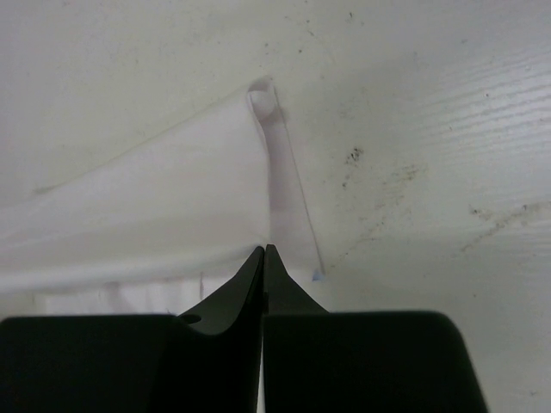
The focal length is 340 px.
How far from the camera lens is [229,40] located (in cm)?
24.0

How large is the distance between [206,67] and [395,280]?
0.199 meters

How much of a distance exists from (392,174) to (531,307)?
8.9 cm

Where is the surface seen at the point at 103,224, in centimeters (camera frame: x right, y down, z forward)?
(-16.7, 1.5, 32.5)

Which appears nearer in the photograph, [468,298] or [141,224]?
[468,298]

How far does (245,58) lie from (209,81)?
0.115 feet

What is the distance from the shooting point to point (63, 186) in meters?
0.364

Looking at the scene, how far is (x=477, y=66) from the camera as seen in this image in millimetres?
160

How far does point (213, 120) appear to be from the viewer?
24.7 cm

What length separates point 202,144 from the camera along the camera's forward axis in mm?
254

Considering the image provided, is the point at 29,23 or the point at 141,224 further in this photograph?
the point at 29,23

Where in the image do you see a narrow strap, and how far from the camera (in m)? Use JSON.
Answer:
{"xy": [277, 181], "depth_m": 0.222}

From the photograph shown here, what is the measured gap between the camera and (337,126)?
199 millimetres

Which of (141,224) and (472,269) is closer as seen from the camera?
(472,269)

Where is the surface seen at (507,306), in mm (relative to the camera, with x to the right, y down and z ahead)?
(109, 46, 158)

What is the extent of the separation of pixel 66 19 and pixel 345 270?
1.275 ft

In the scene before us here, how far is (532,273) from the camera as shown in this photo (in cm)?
15.2

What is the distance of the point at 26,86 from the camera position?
41.1 centimetres
